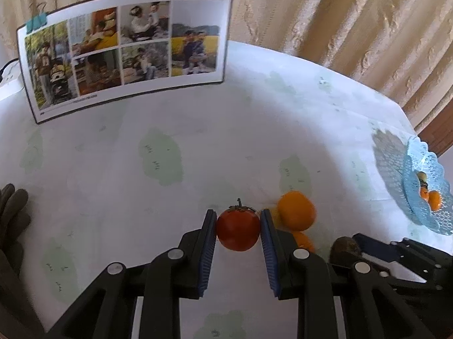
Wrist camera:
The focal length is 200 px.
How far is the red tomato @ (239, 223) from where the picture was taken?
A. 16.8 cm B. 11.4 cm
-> B
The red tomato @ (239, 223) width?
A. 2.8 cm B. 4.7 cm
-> A
